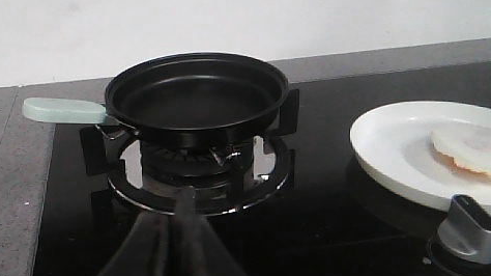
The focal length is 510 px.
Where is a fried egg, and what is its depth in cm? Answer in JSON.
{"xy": [477, 148], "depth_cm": 49.1}
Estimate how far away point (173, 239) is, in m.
0.112
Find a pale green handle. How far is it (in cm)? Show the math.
Location: (57, 110)
Edges: (23, 109), (105, 113)
Span in the image = sqrt((105 - 23)**2 + (113 - 109)**2) = 82 px
True span ~ 6.2 cm
Depth = focal length * true span / span in the image = 510 * 6.2 / 82 = 38.6 cm
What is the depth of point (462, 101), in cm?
60.9
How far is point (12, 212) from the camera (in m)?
0.461
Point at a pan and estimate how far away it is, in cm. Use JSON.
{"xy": [191, 100], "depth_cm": 51.1}
